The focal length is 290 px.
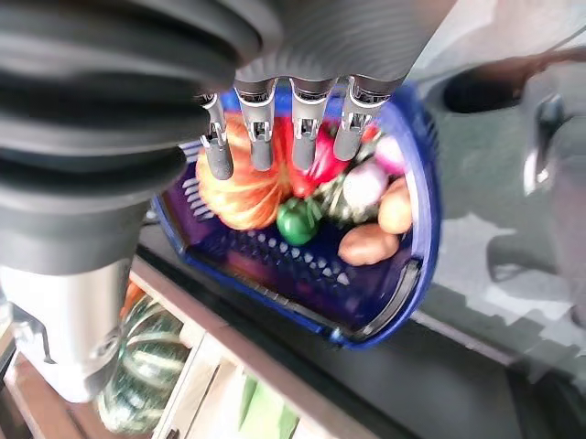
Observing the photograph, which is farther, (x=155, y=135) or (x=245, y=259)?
(x=245, y=259)

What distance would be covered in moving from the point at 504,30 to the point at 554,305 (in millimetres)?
538

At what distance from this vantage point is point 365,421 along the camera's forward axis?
0.370 meters

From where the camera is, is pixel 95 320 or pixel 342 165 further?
pixel 342 165

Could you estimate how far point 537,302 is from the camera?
61.2 centimetres

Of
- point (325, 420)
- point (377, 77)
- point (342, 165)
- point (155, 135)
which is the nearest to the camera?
point (155, 135)

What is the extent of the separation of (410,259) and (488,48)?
1.437 feet

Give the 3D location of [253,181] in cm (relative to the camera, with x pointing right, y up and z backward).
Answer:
(-4.4, 9.3, -51.2)

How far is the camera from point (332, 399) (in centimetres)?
38.9

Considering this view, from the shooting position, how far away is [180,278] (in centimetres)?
56.1

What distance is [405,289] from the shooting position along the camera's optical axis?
1.117ft

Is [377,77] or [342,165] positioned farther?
[342,165]

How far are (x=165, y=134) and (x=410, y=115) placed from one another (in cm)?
27.4

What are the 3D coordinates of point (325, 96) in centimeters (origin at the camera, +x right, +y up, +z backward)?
(2.4, 6.9, -14.5)

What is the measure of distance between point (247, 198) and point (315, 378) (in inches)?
12.18

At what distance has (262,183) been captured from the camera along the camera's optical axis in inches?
20.46

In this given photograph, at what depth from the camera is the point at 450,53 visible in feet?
1.705

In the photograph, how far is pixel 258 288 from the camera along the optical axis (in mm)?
491

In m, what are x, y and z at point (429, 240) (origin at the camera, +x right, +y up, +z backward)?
(0.159, -0.007, -0.305)

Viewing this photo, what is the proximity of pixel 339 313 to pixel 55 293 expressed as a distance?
421 millimetres

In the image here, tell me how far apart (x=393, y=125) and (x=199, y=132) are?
257 mm

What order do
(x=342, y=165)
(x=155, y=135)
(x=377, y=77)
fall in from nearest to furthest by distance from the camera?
(x=155, y=135) → (x=377, y=77) → (x=342, y=165)

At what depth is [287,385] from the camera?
391 mm
